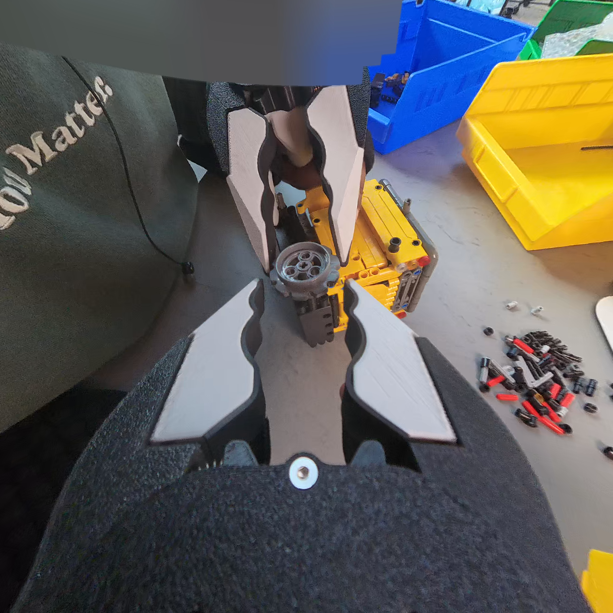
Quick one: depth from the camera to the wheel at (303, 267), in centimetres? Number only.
14.6
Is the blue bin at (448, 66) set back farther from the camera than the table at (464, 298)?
Yes
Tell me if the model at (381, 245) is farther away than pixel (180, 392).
Yes
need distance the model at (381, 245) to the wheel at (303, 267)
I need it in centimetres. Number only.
7.5
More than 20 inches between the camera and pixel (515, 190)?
No
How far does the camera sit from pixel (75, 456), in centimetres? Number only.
17.9
